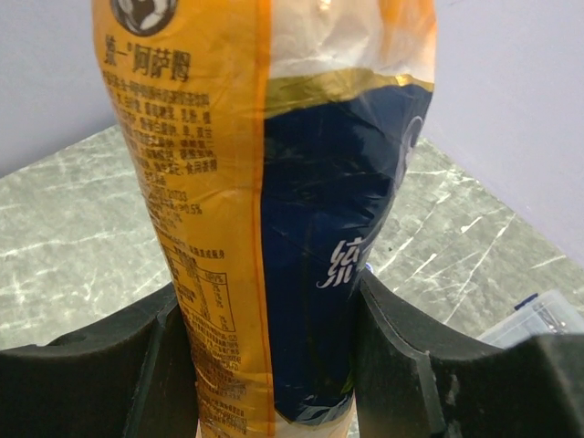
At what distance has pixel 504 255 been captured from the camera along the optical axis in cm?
58.8

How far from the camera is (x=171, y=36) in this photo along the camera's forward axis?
5.5cm

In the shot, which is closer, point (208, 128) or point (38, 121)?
point (208, 128)

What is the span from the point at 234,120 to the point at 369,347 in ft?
0.215

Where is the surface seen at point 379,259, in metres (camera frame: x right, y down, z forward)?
(0.127, 0.059, 0.575)

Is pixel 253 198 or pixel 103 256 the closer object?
pixel 253 198

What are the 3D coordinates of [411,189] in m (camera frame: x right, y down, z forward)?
(0.195, -0.048, 0.640)

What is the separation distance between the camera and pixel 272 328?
8.7 cm

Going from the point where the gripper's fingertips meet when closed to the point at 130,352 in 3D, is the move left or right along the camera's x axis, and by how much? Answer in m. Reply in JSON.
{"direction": "left", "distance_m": 0.026}

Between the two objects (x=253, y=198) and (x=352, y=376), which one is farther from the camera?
(x=352, y=376)

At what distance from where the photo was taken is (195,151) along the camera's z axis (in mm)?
64

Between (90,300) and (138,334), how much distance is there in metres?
0.511

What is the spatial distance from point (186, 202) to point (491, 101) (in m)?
0.610

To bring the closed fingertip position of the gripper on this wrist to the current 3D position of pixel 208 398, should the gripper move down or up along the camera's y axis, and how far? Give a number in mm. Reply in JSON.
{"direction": "down", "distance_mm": 31}

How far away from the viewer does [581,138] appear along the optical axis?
49.3cm

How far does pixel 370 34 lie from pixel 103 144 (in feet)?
2.245

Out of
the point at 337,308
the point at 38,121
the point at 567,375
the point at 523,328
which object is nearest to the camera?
the point at 567,375

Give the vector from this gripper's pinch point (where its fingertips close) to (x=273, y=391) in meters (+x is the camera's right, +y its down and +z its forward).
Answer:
(-0.001, 0.025, -0.051)

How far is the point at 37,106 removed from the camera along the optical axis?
0.602 metres

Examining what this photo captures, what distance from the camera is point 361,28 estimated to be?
6.2 centimetres

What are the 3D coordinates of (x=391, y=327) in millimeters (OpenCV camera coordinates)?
(21, 23, 84)

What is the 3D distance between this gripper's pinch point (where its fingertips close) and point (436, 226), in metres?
0.511

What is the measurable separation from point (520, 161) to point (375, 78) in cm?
61.1

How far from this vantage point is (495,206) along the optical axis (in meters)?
0.631

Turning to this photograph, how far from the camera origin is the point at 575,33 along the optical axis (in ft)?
1.450

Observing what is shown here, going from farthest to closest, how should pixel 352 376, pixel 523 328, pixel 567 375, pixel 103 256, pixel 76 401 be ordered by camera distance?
pixel 103 256 > pixel 523 328 > pixel 352 376 > pixel 76 401 > pixel 567 375

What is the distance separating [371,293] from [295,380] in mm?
30
